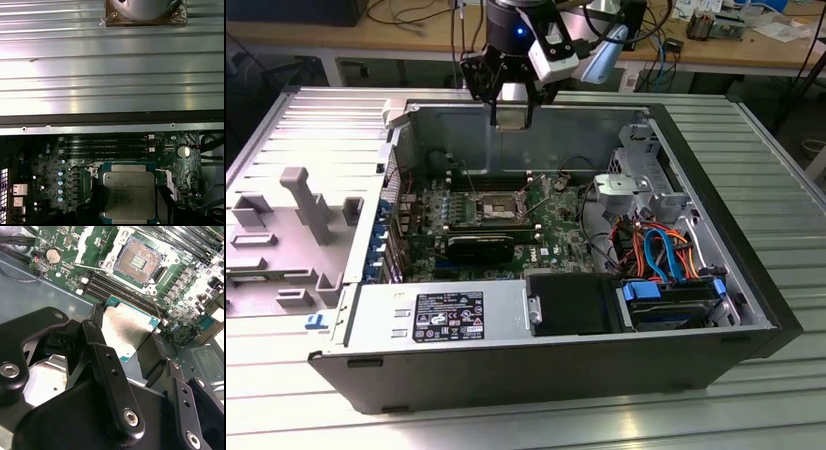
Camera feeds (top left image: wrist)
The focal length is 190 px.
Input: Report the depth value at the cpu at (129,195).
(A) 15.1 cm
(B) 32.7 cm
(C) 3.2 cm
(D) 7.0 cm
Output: A
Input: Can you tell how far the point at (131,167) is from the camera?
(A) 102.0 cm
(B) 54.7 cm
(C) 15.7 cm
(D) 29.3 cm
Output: C
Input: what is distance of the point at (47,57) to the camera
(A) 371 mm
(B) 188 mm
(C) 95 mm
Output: A
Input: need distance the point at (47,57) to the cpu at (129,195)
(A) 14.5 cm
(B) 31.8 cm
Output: B
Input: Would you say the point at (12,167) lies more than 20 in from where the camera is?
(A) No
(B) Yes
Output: A
